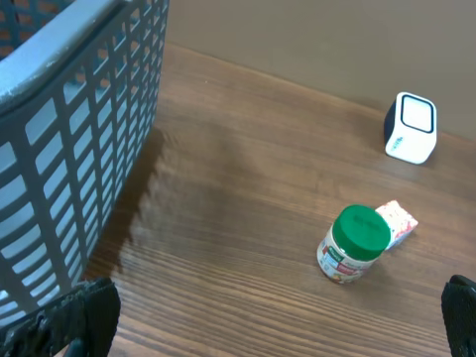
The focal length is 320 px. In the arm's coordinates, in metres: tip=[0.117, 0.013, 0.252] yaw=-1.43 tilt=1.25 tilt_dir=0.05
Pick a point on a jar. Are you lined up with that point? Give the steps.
Jar: pixel (355, 243)
Spot straight below the gripper: below the image
Offset right in the image ≈ 0.134 m
Offset up in the image ≈ 0.160 m
Image right, in the arm's axes = (cos(yaw), sin(yaw)) = (cos(-1.43), sin(-1.43)) = (0.140, -0.990)
Image up, in the arm's axes = (-sin(yaw), cos(yaw)) = (0.990, 0.140)
Move = offset right × image right + offset up × image up = 0.134 × (0.140, -0.990) + 0.160 × (0.990, 0.140) = (0.177, -0.110) m
Goal = tip + move = (0.117, 0.013) + (0.177, -0.110) = (0.294, -0.097) m
Distance to move = √(0.177² + (-0.110)²) = 0.208 m
Lined up (within 0.02 m)? 0.208 ≥ 0.02, so no
